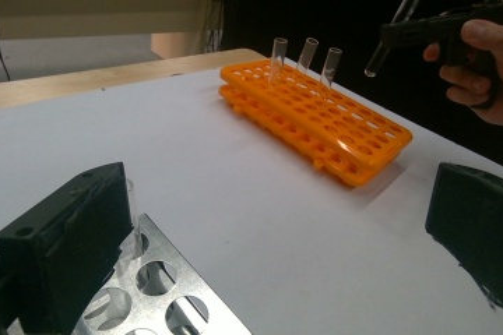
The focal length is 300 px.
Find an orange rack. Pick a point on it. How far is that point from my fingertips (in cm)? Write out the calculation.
Where the fingertips would meet: at (272, 172), depth: about 11.2 cm
Orange rack: at (338, 133), depth: about 34.1 cm
Forward = object depth - fingertip depth = 34.1 - 11.2 = 22.9 cm
Right of the fingertips: about 9.4 cm
Down from the fingertips: about -4.1 cm
Straight-line distance = sqrt(forward^2 + right^2 + down^2) = sqrt(22.9^2 + 9.4^2 + (-4.1)^2) = 25.1 cm
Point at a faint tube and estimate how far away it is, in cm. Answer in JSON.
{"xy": [280, 45], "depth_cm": 34.3}
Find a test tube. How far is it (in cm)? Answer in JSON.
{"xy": [382, 53], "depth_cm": 35.3}
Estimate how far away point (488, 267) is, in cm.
7.4
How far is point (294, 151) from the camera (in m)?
0.383
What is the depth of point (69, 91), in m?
0.423
